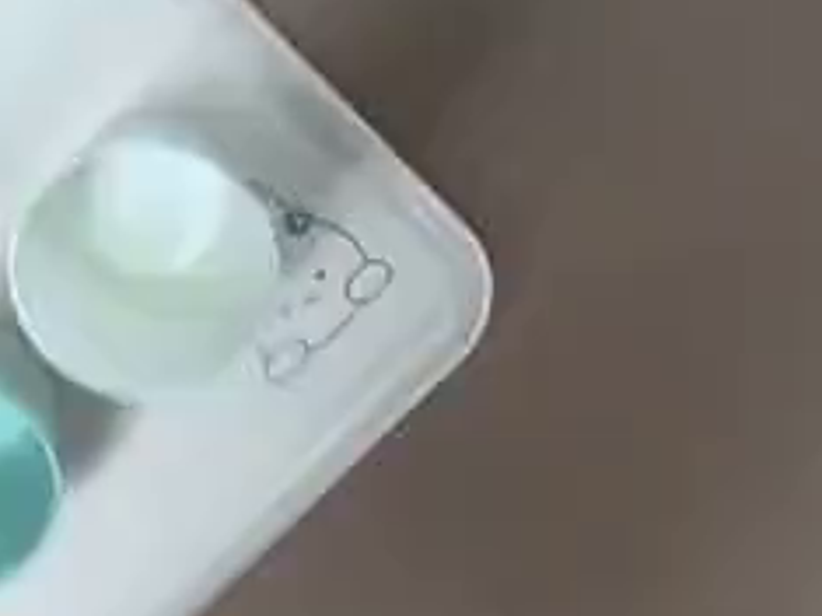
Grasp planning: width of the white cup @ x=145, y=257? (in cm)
8.8 centimeters.
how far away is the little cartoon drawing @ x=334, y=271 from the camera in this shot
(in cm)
47.6 centimeters.
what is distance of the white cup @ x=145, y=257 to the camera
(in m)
0.465 meters.
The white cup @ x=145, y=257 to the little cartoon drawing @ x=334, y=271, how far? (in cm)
6.6 centimeters.
